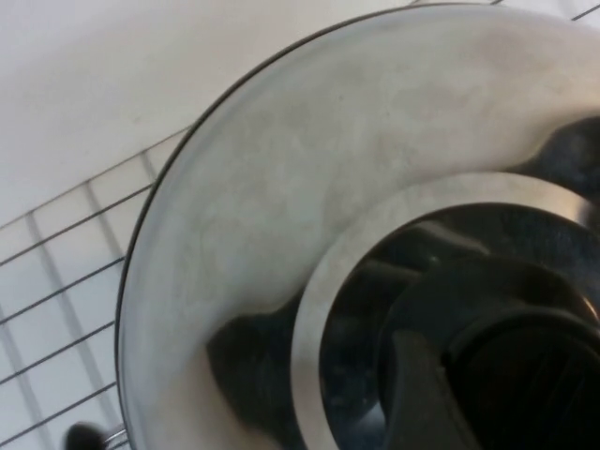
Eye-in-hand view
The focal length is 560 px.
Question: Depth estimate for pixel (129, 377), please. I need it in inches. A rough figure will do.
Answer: The depth is 8 inches.

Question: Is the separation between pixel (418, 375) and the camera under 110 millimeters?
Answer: yes

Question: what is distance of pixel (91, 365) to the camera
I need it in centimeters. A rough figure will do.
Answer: 44 centimeters, roughly.

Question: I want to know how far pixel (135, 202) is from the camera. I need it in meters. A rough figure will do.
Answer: The depth is 0.47 meters.

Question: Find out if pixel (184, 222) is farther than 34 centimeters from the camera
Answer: no

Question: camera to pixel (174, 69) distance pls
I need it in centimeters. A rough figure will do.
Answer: The depth is 39 centimeters.

